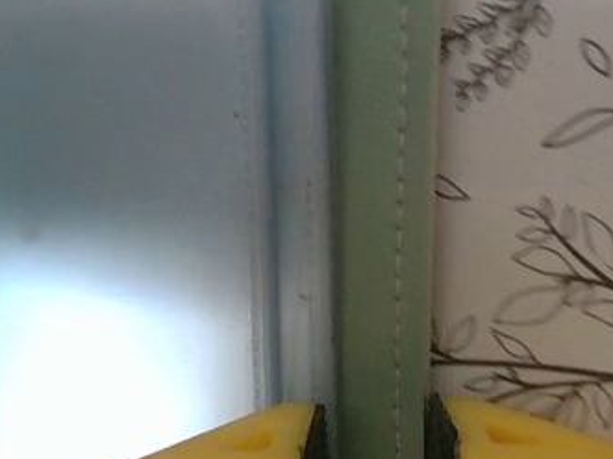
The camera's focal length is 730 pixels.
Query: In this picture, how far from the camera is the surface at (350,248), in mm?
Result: 90mm
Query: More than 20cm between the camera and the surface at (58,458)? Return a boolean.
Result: False
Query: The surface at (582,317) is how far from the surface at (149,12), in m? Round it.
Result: 0.07m
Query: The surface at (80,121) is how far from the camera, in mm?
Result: 98mm
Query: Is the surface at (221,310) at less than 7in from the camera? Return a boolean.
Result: True
